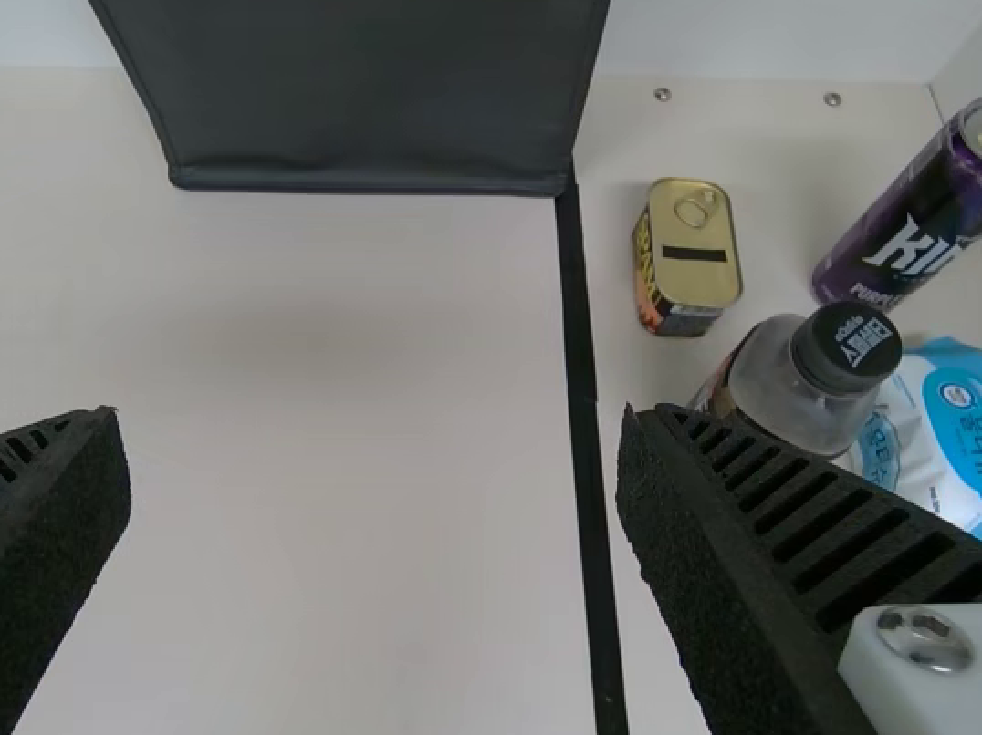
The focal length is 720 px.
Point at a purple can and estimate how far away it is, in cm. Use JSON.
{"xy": [917, 217], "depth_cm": 41.6}
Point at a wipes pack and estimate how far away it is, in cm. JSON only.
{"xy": [946, 436], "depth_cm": 41.4}
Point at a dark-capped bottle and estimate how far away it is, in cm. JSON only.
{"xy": [807, 383], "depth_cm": 31.8}
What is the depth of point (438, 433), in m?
0.464
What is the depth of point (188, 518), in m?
0.439
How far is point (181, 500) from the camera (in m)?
0.443
